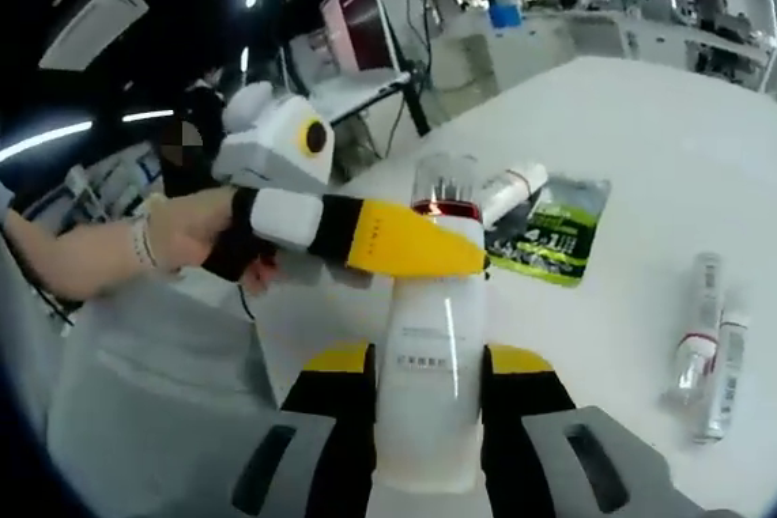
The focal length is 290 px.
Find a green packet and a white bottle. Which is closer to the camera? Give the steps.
Green packet: at (544, 238), depth ≈ 26.8 cm
White bottle: at (508, 189), depth ≈ 30.5 cm
Compare the depths: 26.8 < 30.5
Closer: green packet
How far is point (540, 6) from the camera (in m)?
3.286
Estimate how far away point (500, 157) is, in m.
0.421
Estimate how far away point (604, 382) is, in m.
0.150
